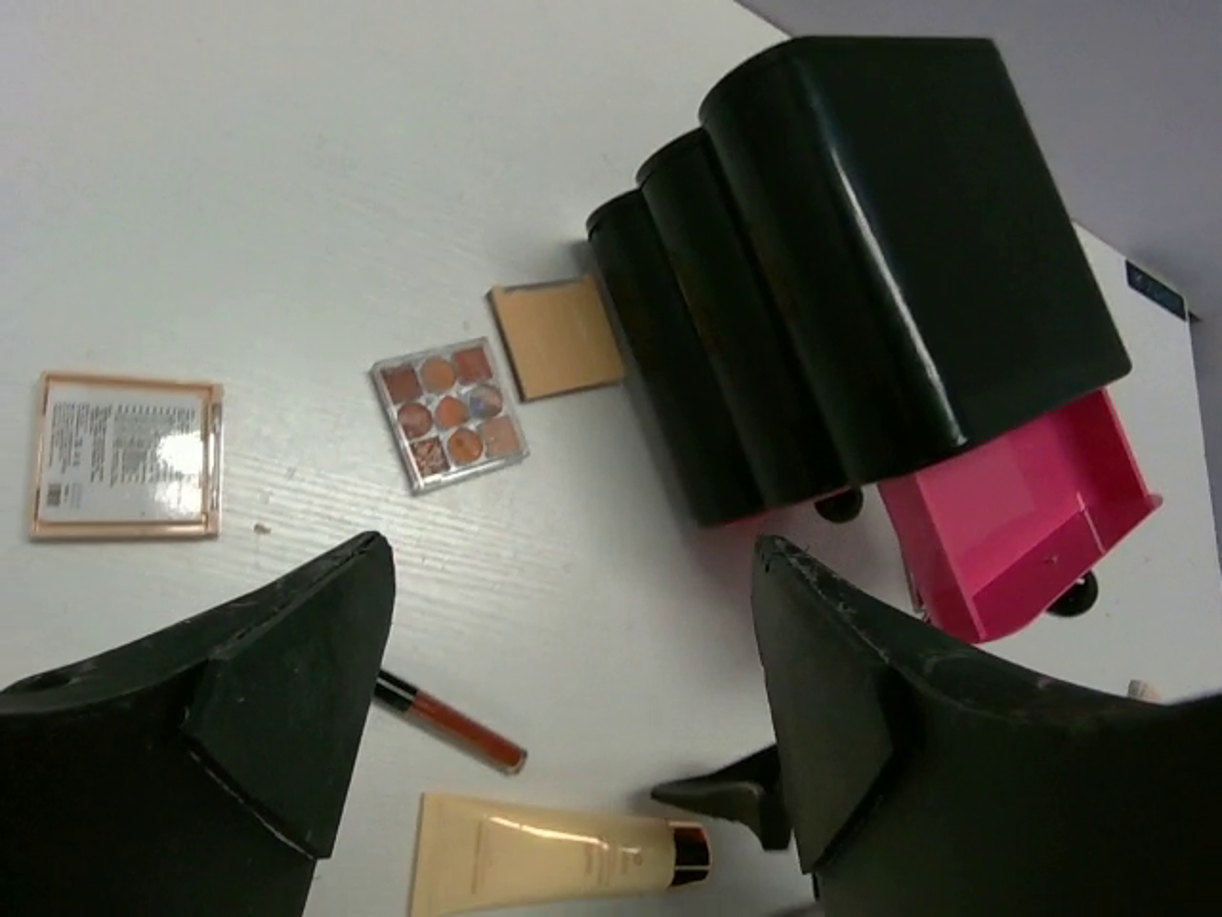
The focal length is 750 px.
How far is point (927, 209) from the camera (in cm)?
32.6
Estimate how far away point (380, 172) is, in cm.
41.3
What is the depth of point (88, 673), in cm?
7.8
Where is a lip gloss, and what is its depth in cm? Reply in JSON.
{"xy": [401, 696], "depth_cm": 34.8}
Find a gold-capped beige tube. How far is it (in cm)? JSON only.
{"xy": [485, 851], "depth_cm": 35.0}
